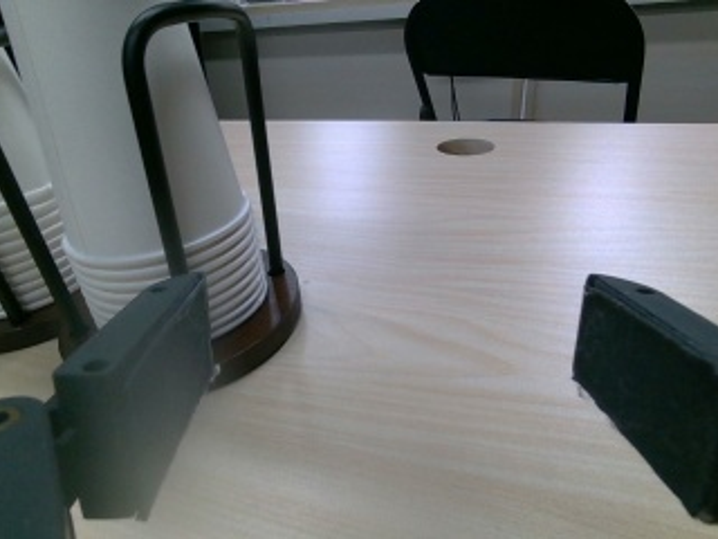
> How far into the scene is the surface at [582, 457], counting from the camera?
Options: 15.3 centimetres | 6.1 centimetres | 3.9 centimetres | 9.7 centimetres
15.3 centimetres
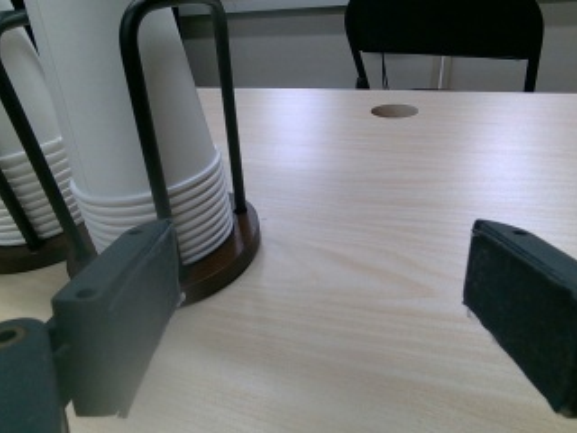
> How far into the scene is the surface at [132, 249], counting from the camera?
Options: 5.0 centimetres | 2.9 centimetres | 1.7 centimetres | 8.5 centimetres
8.5 centimetres
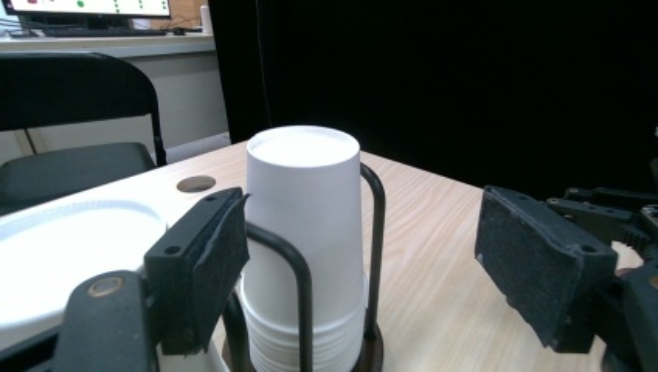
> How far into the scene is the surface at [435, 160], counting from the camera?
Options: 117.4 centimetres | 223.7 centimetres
117.4 centimetres
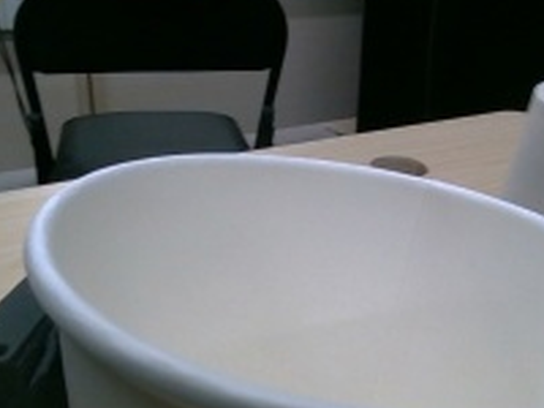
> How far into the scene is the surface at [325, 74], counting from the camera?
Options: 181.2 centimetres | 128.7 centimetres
181.2 centimetres
